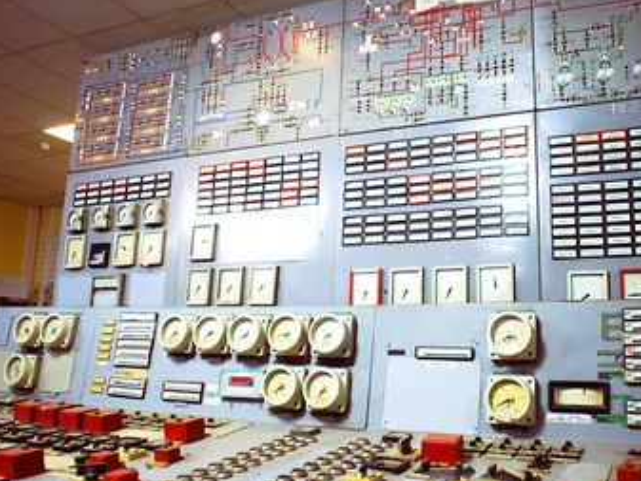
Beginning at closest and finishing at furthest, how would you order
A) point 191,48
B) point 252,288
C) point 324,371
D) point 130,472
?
point 130,472
point 324,371
point 252,288
point 191,48

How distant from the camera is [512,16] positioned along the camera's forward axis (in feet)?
8.62

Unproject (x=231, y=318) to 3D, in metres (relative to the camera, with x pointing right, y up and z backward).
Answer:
(-0.32, -0.29, -2.24)

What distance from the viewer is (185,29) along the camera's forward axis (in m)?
3.74

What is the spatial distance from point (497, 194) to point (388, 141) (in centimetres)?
57

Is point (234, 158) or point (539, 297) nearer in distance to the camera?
point (539, 297)

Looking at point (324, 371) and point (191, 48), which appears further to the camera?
point (191, 48)

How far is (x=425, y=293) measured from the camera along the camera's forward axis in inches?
98.9

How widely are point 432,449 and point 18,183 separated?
697 cm

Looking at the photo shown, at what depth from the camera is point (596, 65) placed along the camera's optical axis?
2405 mm

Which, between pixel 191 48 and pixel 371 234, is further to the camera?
pixel 191 48

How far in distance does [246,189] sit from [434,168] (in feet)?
3.21

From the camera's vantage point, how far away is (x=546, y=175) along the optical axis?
7.83 ft

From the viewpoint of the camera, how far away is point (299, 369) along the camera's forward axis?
202 cm

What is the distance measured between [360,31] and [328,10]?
0.25 metres

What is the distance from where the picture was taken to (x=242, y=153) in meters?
3.15

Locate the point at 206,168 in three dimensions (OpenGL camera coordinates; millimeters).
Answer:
(-585, 375, -3239)

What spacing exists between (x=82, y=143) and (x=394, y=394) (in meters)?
2.73

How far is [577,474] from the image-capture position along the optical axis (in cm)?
125

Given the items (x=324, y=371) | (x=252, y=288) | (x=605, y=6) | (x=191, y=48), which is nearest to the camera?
(x=324, y=371)

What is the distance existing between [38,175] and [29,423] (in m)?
5.39

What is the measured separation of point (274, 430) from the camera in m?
1.89

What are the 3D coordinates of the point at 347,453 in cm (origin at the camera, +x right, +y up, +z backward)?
(7, -55, -154)
